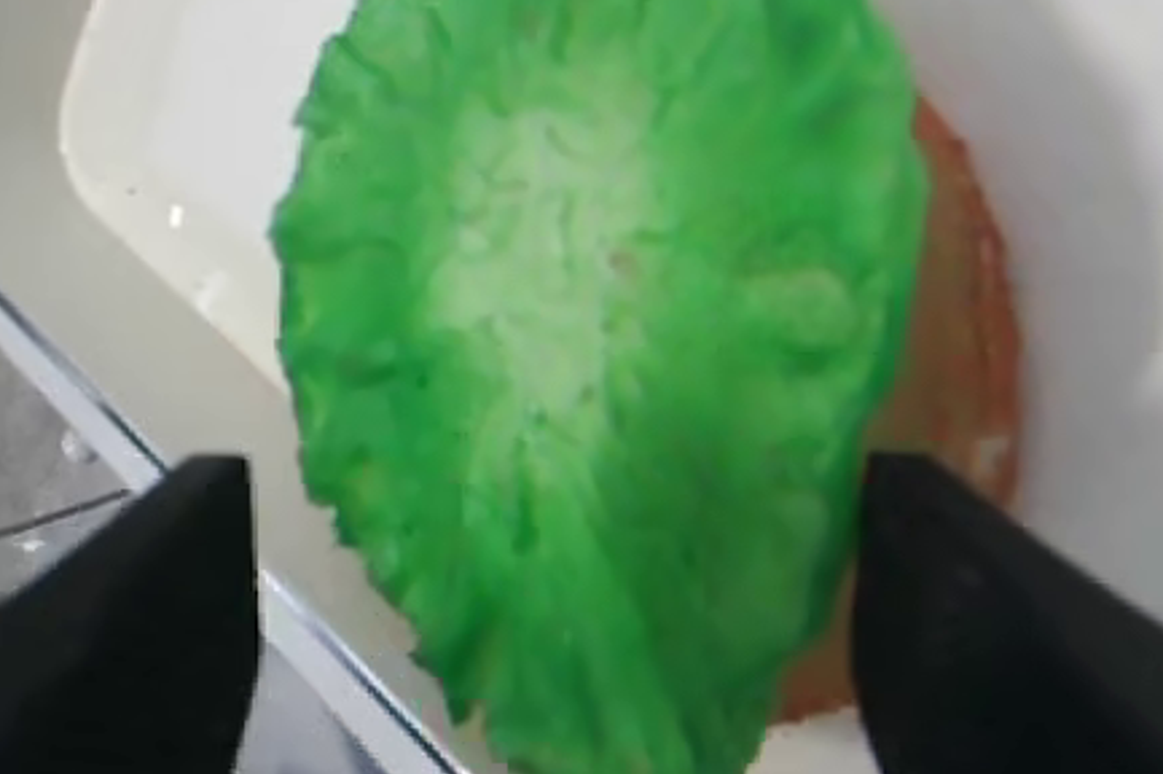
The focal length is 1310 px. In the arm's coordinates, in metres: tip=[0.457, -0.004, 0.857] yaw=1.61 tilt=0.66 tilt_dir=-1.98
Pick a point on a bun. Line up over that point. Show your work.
Bun: pixel (981, 342)
Where the gripper would land: (603, 517)
Gap right in the picture ≈ 0.021 m
Gap up in the picture ≈ 0.012 m
Picture right, in the arm's axes = (cos(yaw), sin(yaw)) = (cos(1.61), sin(1.61)) = (-0.039, 0.999)
Picture up, in the arm's axes = (-sin(yaw), cos(yaw)) = (-0.999, -0.039)
Move = gap right · picture right + gap up · picture up = 0.021 · (-0.039, 0.999) + 0.012 · (-0.999, -0.039) = (-0.013, 0.021) m
New position = tip + move = (0.457, -0.004) + (-0.013, 0.021) = (0.444, 0.017) m
Distance to move = √((-0.013)² + 0.021²) = 0.025 m
Lined up to begin with (within 0.02 m)? 0.025 ≥ 0.02, so no
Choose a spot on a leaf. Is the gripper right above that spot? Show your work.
Leaf: pixel (592, 286)
Where the gripper would land: (603, 517)
Gap right in the picture ≈ -0.002 m
Gap up in the picture ≈ 0.022 m
Picture right, in the arm's axes = (cos(yaw), sin(yaw)) = (cos(1.61), sin(1.61)) = (-0.039, 0.999)
Picture up, in the arm's axes = (-sin(yaw), cos(yaw)) = (-0.999, -0.039)
Move = gap right · picture right + gap up · picture up = -0.002 · (-0.039, 0.999) + 0.022 · (-0.999, -0.039) = (-0.022, -0.003) m
New position = tip + move = (0.457, -0.004) + (-0.022, -0.003) = (0.435, -0.007) m
Distance to move = √((-0.022)² + (-0.003)²) = 0.022 m
Lined up (within 0.02 m)? 0.022 ≥ 0.02, so no
